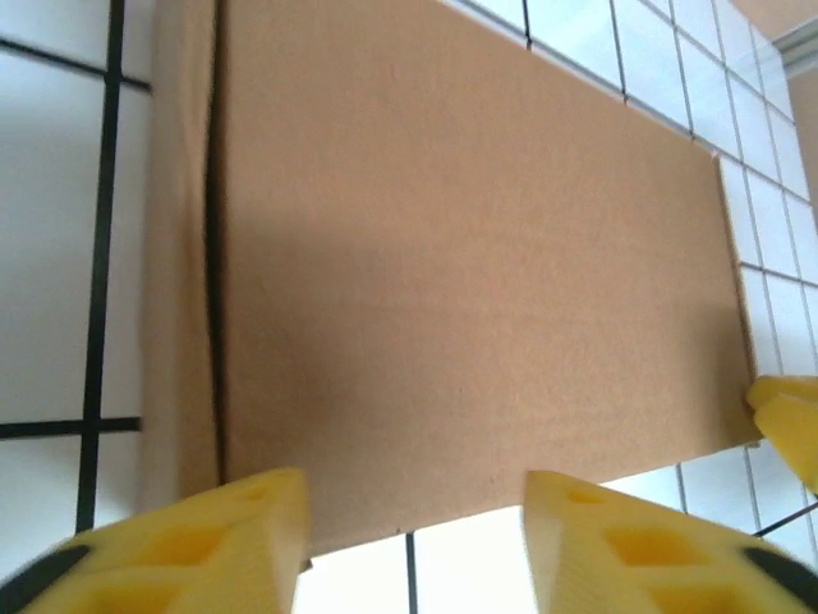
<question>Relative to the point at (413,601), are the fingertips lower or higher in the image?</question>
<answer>higher</answer>
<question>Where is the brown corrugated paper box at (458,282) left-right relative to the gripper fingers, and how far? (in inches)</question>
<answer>0.5 to the right</answer>
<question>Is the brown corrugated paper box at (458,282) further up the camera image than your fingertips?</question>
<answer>yes</answer>
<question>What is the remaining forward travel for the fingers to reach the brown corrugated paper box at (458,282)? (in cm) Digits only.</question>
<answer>6.2</answer>
